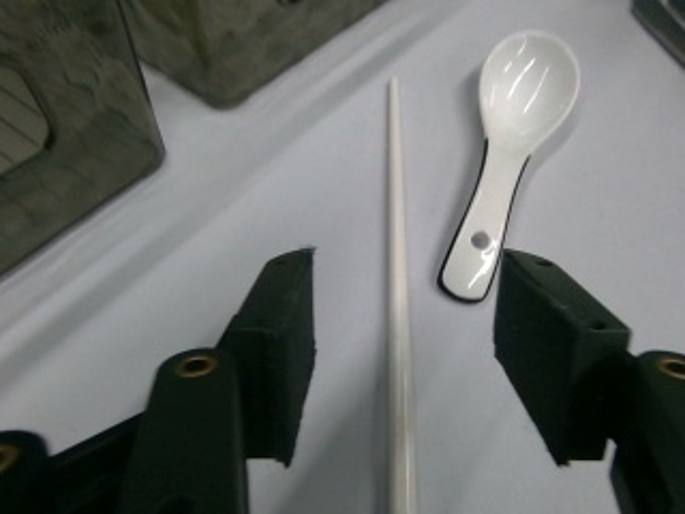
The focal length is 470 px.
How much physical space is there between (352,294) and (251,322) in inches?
3.29

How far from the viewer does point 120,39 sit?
137mm

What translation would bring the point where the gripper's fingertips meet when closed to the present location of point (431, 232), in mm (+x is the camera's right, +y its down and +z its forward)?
(18, -17, 59)

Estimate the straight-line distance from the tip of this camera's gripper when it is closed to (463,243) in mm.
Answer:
55

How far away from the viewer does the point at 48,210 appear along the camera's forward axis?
149 mm

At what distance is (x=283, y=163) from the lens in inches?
7.27

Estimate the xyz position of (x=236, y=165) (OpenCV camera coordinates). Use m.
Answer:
(-0.041, -0.035, 0.182)

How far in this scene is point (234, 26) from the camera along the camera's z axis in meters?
0.17

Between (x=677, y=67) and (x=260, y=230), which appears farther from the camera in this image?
(x=677, y=67)

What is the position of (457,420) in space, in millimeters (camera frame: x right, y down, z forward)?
(34, 49, 136)

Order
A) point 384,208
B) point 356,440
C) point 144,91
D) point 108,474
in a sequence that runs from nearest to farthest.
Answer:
point 108,474
point 356,440
point 144,91
point 384,208

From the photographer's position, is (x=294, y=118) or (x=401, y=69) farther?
(x=401, y=69)

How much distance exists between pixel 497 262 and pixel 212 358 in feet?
0.39

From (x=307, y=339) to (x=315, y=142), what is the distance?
118 millimetres

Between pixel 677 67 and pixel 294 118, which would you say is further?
pixel 677 67

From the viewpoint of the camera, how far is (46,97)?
12.8 centimetres

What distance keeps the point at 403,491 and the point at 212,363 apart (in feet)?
0.27

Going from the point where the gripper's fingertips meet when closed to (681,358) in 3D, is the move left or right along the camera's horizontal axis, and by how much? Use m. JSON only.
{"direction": "right", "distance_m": 0.034}

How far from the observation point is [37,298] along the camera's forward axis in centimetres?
14.8

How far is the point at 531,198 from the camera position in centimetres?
18.4

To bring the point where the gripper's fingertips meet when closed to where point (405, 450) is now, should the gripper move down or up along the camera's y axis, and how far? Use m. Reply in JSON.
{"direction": "down", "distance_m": 0.047}

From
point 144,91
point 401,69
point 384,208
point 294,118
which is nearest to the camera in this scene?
point 144,91

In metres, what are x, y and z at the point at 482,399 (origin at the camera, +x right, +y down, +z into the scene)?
(0.043, 0.044, 0.140)

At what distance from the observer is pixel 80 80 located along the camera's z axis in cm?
13.3

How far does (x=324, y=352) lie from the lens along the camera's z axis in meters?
0.14

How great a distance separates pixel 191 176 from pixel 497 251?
0.12 m

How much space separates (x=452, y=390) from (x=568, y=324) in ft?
0.25
